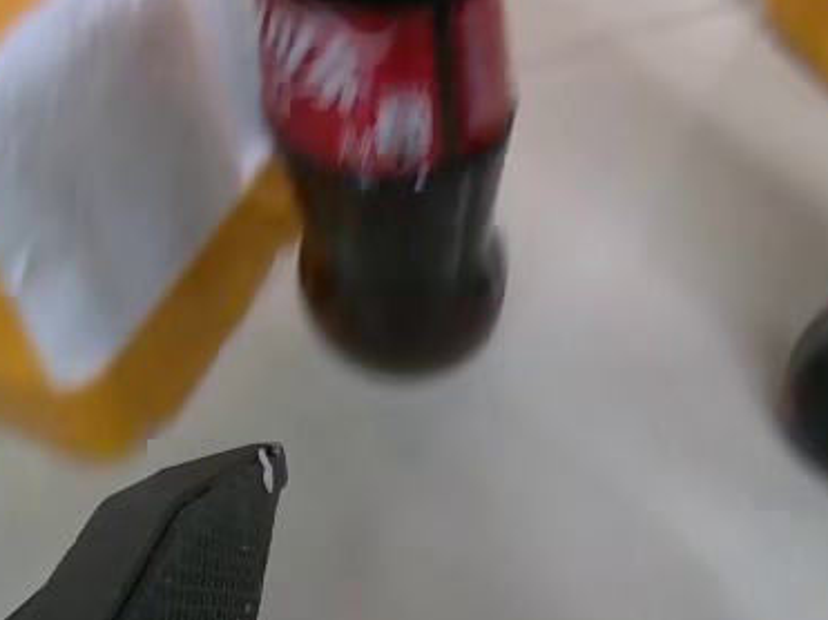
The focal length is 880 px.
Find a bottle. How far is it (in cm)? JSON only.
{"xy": [387, 90], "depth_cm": 16.8}
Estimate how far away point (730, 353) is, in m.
0.252
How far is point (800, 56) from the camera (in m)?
0.315
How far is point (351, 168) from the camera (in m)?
0.182
